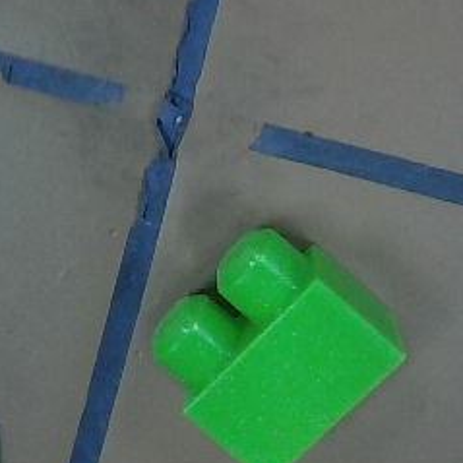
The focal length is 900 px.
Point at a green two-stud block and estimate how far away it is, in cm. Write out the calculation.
Location: (274, 369)
Endpoints: (198, 424), (347, 275)
Span in pixels = √((347 - 198)² + (424 - 275)²) = 211 px
Physical span ≈ 6.6 cm
Distance = focal length × physical span / span in pixels = 900 × 6.6 / 211 = 28.2 cm
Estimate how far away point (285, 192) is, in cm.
29.7
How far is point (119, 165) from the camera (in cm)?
30.0
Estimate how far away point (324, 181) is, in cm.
29.5
